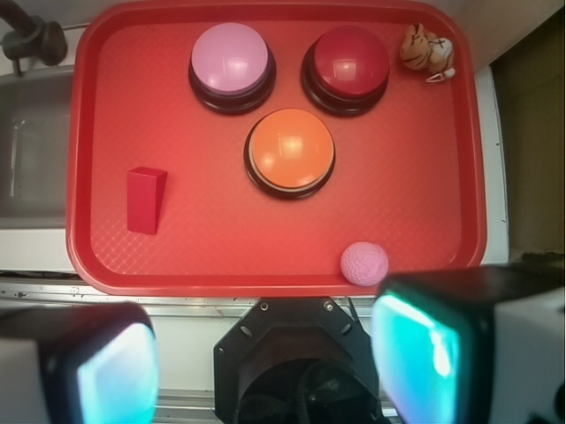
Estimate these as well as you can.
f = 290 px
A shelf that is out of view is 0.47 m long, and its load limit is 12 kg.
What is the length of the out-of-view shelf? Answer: 0.47 m
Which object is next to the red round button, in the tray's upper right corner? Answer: A small orange and white tiger-like figurine is next to the red button.
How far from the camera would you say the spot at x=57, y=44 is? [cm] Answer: approximately 31.1 cm
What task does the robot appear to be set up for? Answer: It seems to be set up to handle or press objects laid out on a tray.
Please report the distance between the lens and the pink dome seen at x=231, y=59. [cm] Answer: approximately 27.4 cm
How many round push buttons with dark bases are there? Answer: Three buttons
